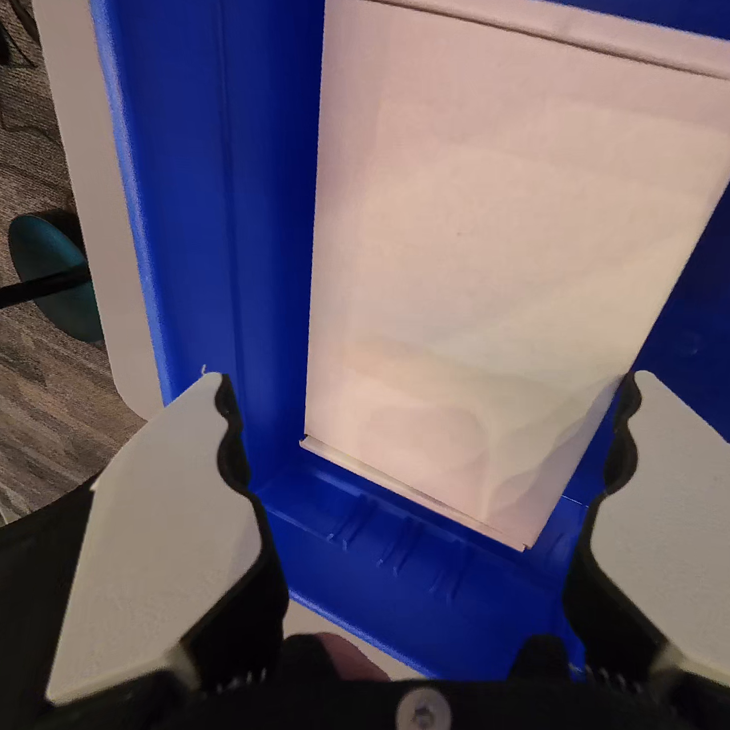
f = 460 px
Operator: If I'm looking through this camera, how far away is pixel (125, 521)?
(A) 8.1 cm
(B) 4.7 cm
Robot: (A) 8.1 cm
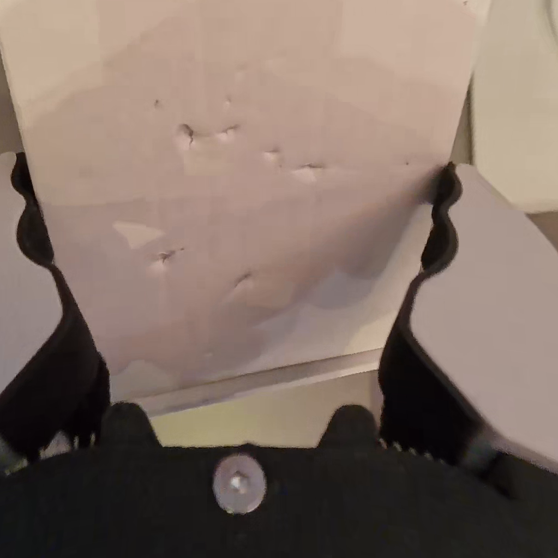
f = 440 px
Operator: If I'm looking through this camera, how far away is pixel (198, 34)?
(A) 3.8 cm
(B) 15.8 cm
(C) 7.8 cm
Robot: (C) 7.8 cm
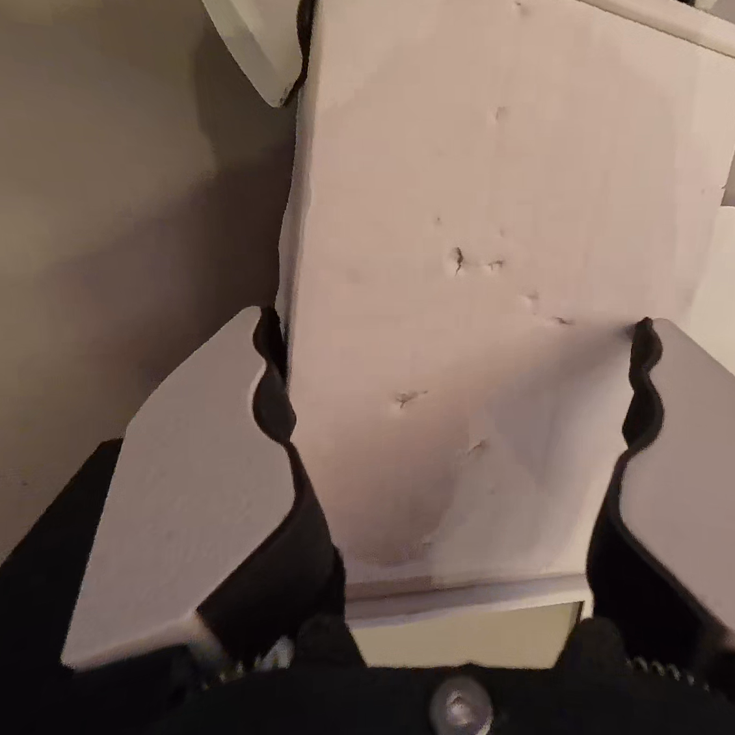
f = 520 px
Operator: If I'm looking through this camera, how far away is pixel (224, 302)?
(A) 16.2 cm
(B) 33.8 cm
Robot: (A) 16.2 cm
